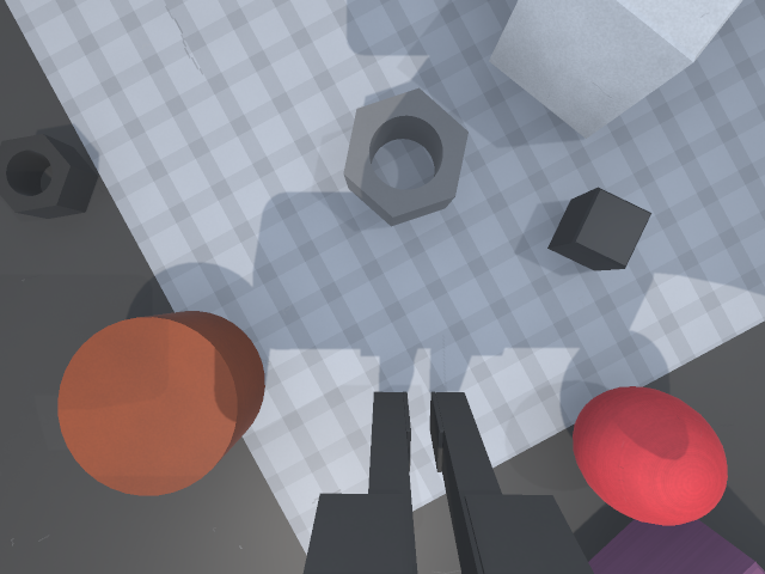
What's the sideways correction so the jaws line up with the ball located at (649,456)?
6.5 cm to the right
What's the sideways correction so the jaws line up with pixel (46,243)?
14.4 cm to the left
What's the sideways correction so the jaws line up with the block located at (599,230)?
6.1 cm to the right
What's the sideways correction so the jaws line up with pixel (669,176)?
10.0 cm to the right
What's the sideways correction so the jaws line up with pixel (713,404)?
11.8 cm to the right
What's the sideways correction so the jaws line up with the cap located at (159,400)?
8.2 cm to the left
